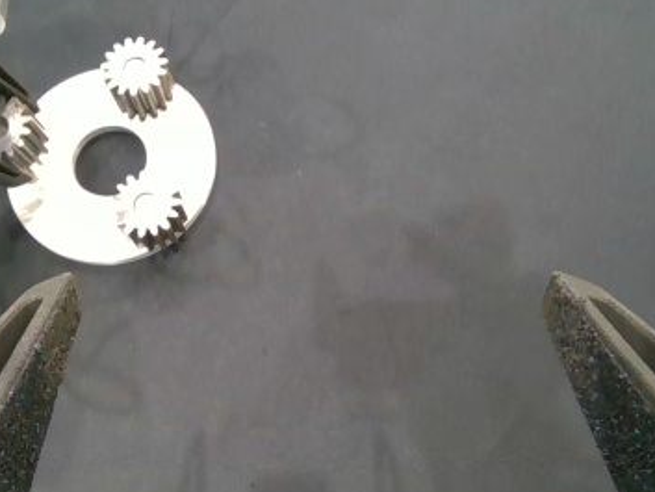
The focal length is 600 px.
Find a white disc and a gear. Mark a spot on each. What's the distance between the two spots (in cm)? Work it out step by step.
White disc: pixel (67, 216), depth ≈ 38.3 cm
Gear: pixel (138, 75), depth ≈ 36.8 cm
Difference in the image plane ≈ 9.7 cm
Depth difference = 38.3 - 36.8 = 1.5 cm
Straight-line distance = √(difference in the image plane² + depth difference²) = √(9.7² + 1.5²) = 9.8 cm
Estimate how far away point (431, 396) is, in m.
0.349
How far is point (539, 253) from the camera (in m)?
0.363
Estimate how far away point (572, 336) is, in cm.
11.3
